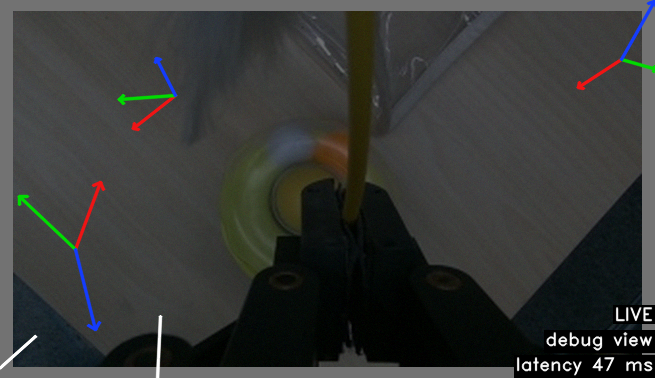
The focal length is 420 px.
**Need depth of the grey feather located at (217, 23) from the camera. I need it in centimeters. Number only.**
26.7

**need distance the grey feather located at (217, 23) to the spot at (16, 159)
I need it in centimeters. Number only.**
15.6

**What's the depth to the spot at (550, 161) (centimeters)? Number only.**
29.9

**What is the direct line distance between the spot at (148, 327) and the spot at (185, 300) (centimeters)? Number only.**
2.9

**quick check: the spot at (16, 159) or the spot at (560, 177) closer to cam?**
spot at (16, 159)

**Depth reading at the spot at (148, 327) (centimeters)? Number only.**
26.3

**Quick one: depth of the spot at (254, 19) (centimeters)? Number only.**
26.9

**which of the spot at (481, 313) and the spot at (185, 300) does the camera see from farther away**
spot at (185, 300)

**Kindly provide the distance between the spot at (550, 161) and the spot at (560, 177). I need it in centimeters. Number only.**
1.3

